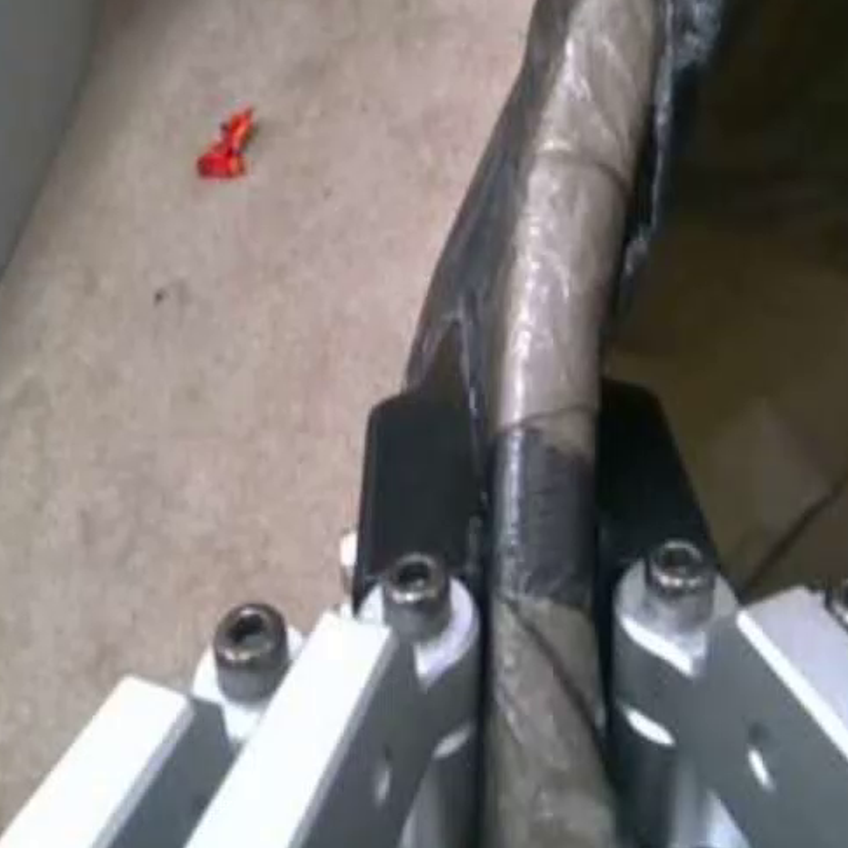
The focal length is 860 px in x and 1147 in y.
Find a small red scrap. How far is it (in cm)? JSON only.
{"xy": [220, 161], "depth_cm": 82.6}
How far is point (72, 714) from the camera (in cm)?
53.2
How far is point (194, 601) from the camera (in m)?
0.566
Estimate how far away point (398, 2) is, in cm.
96.4
